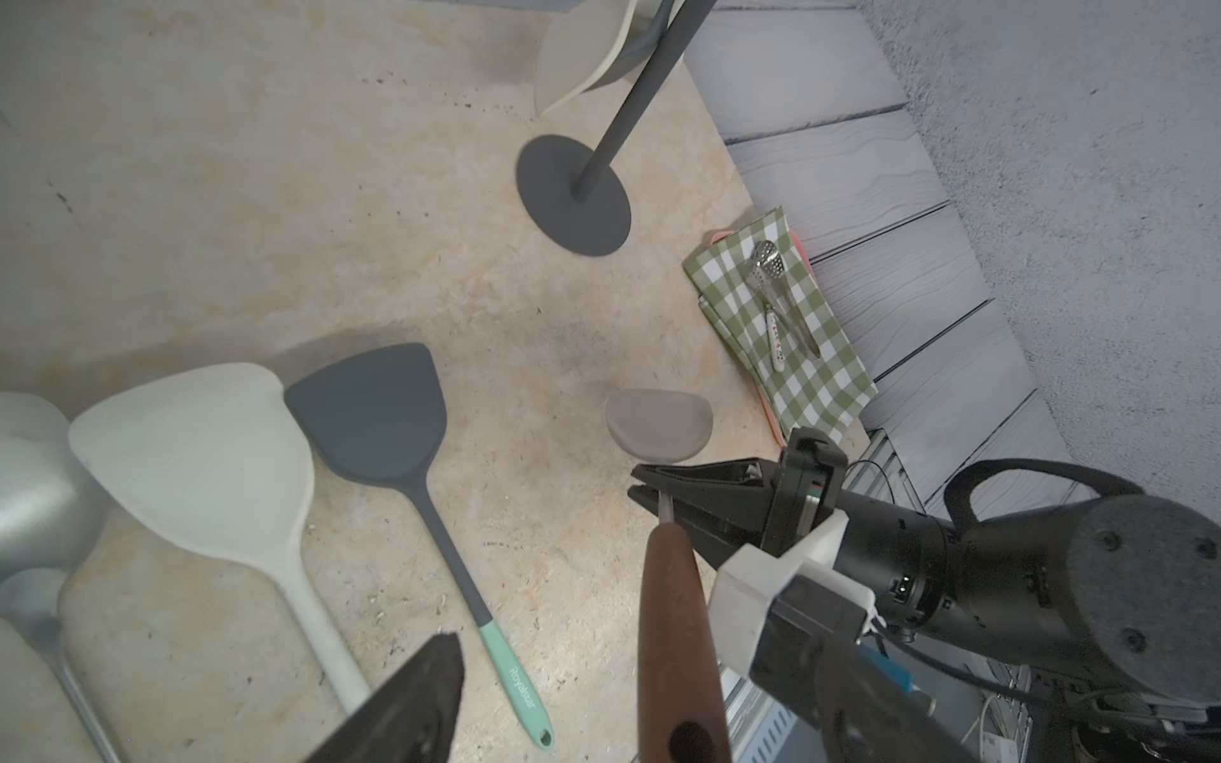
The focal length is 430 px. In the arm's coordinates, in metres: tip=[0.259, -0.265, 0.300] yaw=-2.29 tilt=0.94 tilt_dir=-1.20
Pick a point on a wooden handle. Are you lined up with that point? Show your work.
Wooden handle: pixel (663, 713)
Spot straight below the gripper: (426, 584)
Error right in the image: about 0.011 m
Error up in the image: about -0.014 m
Image right, in the arm's axes = (cos(yaw), sin(yaw)) = (cos(-2.29), sin(-2.29)) = (-0.659, -0.752)
Image up, in the arm's axes = (-sin(yaw), cos(yaw)) = (0.752, -0.659)
Move = error right * image right + error up * image up = 0.011 * (-0.659, -0.752) + (-0.014) * (0.752, -0.659) = (-0.018, 0.001) m
New position = tip + move = (0.259, -0.265) + (-0.018, 0.001) = (0.241, -0.264) m
Distance to move = sqrt((-0.018)^2 + 0.001^2) = 0.018 m
Lined up (within 0.02 m)? 0.018 < 0.02, so yes
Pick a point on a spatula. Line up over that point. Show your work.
Spatula: pixel (366, 406)
Spot straight below the gripper: (426, 584)
Error right in the image: about -0.058 m
Error up in the image: about 0.112 m
Image right, in the arm's axes = (cos(yaw), sin(yaw)) = (cos(-2.29), sin(-2.29)) = (-0.659, -0.752)
Image up, in the arm's axes = (-sin(yaw), cos(yaw)) = (0.752, -0.659)
Move = error right * image right + error up * image up = -0.058 * (-0.659, -0.752) + 0.112 * (0.752, -0.659) = (0.122, -0.030) m
New position = tip + move = (0.259, -0.265) + (0.122, -0.030) = (0.381, -0.295) m
Distance to move = sqrt(0.122^2 + (-0.030)^2) = 0.126 m
Lined up before moving (within 0.02 m)? 0.126 >= 0.02, so no
